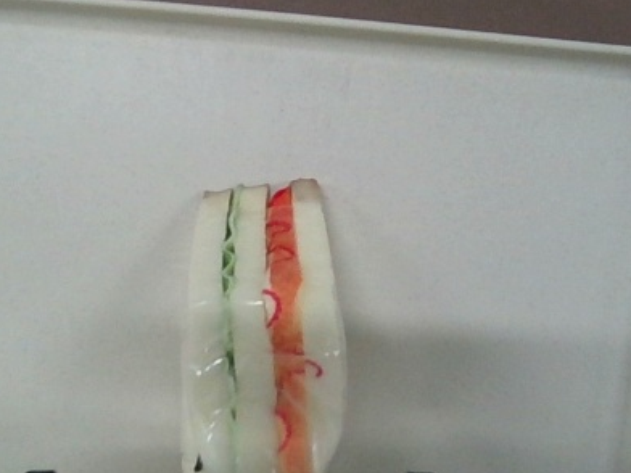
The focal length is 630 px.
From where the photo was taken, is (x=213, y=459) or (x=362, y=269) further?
(x=362, y=269)

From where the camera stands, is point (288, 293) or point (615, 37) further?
point (615, 37)

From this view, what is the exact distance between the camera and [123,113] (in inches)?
9.69

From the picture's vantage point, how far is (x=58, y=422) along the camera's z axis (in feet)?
0.815

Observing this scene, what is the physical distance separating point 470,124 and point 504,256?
0.056m

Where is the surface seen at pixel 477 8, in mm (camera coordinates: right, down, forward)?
(64, -89, 257)

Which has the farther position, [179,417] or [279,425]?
[179,417]

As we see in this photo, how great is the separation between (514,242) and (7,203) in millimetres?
206

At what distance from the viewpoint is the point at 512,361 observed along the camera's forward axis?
0.869 ft

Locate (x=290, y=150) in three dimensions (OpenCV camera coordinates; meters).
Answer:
(-0.010, -0.034, 0.253)

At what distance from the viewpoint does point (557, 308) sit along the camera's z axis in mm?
265

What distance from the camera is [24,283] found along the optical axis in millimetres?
245

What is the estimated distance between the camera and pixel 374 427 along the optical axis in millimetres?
261

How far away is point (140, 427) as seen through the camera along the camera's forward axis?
252 millimetres

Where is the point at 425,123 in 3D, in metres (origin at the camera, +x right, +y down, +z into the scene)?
(0.044, -0.045, 0.257)

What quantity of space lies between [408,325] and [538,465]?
0.086 m

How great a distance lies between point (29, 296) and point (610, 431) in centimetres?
25.2

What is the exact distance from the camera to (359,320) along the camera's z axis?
0.259 metres

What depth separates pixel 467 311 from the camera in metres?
0.262

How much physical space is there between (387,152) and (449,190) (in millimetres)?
30

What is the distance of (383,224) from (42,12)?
157 mm
